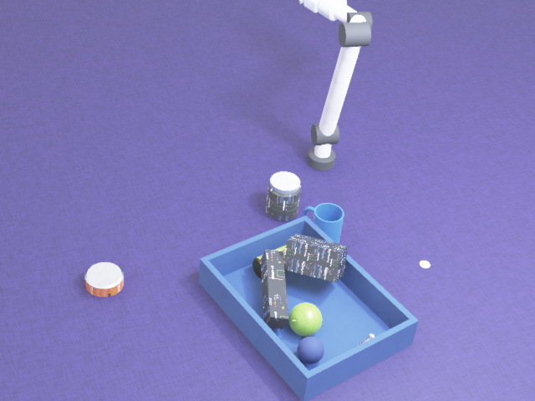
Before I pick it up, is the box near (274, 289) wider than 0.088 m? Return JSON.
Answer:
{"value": false}
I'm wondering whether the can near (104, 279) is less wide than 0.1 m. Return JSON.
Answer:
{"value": true}
